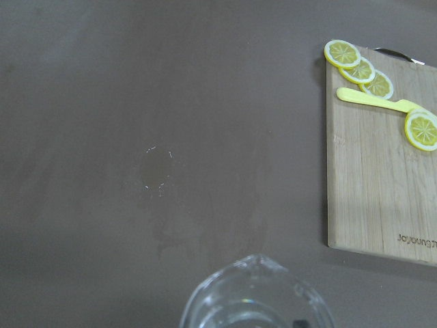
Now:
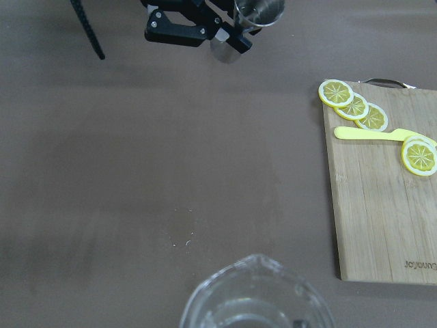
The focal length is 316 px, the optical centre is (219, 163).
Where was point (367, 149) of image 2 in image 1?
[369, 115]
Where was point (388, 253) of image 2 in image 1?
[382, 223]
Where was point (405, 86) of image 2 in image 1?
[412, 61]
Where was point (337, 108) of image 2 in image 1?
[342, 69]
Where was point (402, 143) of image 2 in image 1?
[406, 114]
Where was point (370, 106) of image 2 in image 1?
[376, 73]
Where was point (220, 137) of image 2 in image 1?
[212, 79]
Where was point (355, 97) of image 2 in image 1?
[362, 61]
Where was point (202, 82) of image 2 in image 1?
[199, 21]
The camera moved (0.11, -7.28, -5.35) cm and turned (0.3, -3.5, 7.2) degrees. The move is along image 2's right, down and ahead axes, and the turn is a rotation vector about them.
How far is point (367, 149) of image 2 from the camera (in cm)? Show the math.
Match in image 1: (369, 115)
Lens distortion: small
Corrected for the turn = (369, 115) rotated by (-0.3, 3.5, -7.2) degrees = (386, 95)
Parallax in y = 95 - 149 = -54 px
Pixels from centre = 95 - 163 = -68 px
Depth = (focal length * move down - pixels from centre * move ahead) / parallax = (316 * (-7.28) - (-68) * (-5.35)) / (-54) = (-2300.48 - 363.8) / (-54) = -2664.28 / (-54) = 49.3 cm
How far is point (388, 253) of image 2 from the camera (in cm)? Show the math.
Match in image 1: (382, 223)
Lens distortion: small
Corrected for the turn = (382, 223) rotated by (-0.3, 3.5, -7.2) degrees = (414, 204)
Parallax in y = 204 - 253 = -49 px
Pixels from centre = 204 - 163 = 41 px
Depth = (focal length * move down - pixels from centre * move ahead) / parallax = (316 * (-7.28) - 41 * (-5.35)) / (-49) = (-2300.48 - (-219.35)) / (-49) = -2081.13 / (-49) = 42.5 cm
